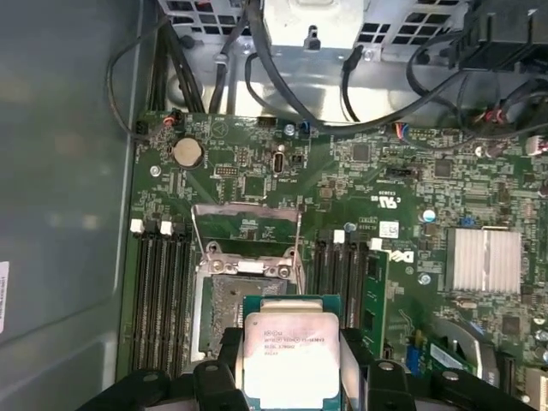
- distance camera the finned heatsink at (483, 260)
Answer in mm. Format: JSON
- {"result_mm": 224}
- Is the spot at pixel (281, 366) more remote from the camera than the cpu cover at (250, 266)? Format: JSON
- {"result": false}
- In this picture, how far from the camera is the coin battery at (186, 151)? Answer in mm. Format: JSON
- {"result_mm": 239}
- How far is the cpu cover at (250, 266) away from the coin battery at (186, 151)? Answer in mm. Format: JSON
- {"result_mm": 92}
